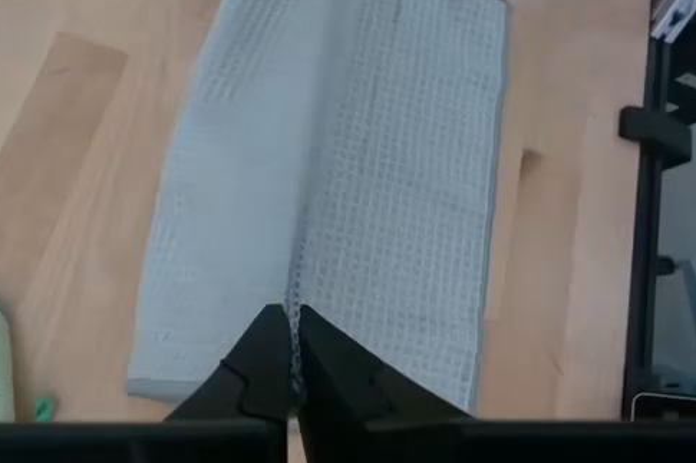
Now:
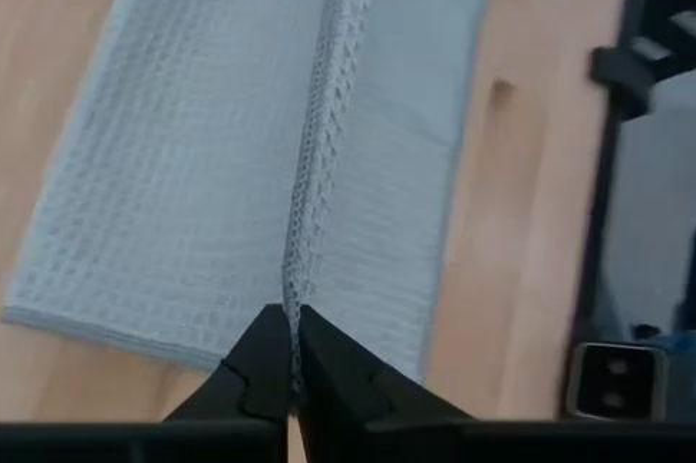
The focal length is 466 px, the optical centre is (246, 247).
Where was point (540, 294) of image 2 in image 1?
[587, 347]
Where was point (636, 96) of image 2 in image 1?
[670, 147]
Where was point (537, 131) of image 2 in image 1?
[569, 192]
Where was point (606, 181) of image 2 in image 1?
[649, 232]
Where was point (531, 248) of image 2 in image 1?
[574, 303]
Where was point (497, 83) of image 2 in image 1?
[525, 154]
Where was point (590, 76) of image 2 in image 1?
[620, 135]
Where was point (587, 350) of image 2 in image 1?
[640, 400]
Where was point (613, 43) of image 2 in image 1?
[642, 102]
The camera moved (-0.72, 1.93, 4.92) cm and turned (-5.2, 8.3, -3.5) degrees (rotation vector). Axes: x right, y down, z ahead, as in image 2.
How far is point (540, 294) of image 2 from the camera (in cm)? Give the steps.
Same point in image 1: (587, 347)
Lens distortion: small
With the camera's turn undone = (587, 347) rotated by (5.2, -8.3, 3.5) degrees = (484, 313)
Parallax in x = 484 - 540 = -56 px
Pixels from centre = 484 - 246 = 238 px
Depth = (focal length * move right - pixels from centre * move ahead) / parallax = (466 * (-0.72) - 238 * 4.92) / (-56) = (-335.52 - 1170.96) / (-56) = -1506.48 / (-56) = 26.9 cm
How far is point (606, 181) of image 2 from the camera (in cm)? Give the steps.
Same point in image 1: (649, 232)
Lens distortion: small
With the camera's turn undone = (649, 232) rotated by (5.2, -8.3, 3.5) degrees = (546, 213)
Parallax in x = 546 - 606 = -60 px
Pixels from centre = 546 - 246 = 300 px
Depth = (focal length * move right - pixels from centre * move ahead) / parallax = (466 * (-0.72) - 300 * 4.92) / (-60) = (-335.52 - 1476) / (-60) = -1811.52 / (-60) = 30.2 cm
